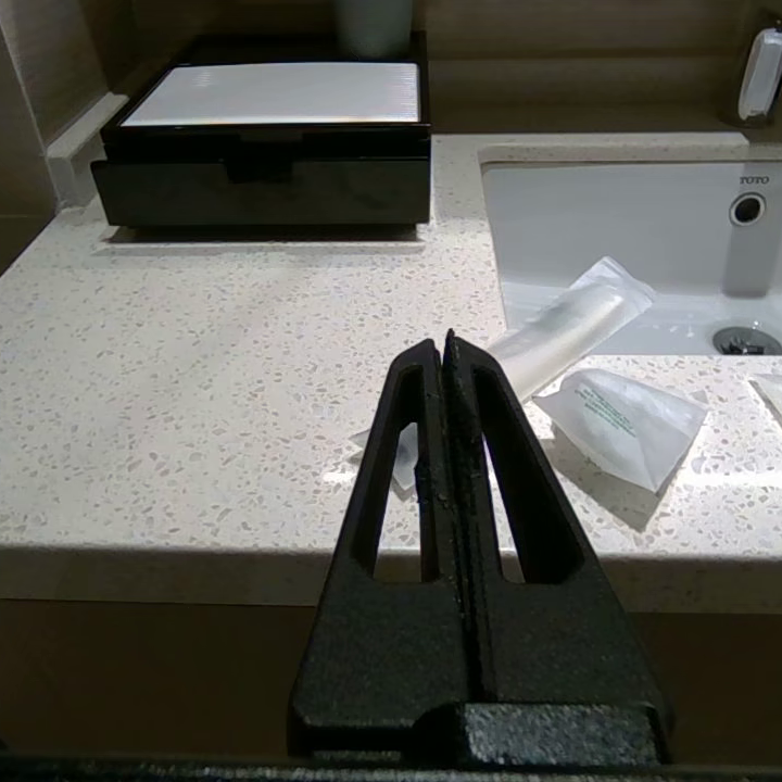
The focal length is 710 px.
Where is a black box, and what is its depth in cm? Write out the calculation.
Location: (332, 172)
Endpoints: (101, 133), (429, 130)
Size in pixels = sqrt((429 - 101)^2 + (133 - 130)^2) = 328 px
Physical size ≈ 20.7 cm
Depth = focal length * physical size / size in pixels = 710 * 20.7 / 328 = 44.8 cm
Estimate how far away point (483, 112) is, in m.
0.653
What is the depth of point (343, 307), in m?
0.403
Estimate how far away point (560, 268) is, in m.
0.643
